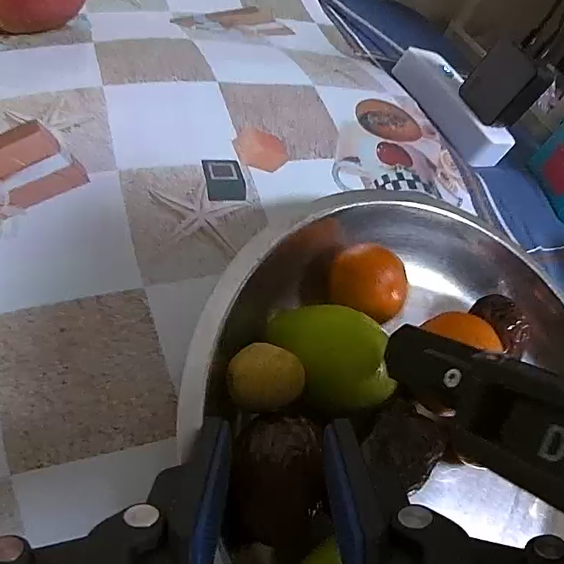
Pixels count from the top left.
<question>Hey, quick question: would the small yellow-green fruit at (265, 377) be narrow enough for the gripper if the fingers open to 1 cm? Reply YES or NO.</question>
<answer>NO.</answer>
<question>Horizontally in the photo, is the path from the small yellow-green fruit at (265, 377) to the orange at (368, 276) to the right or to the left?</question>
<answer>right</answer>
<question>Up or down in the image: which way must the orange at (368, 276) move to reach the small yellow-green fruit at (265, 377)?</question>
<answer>down</answer>
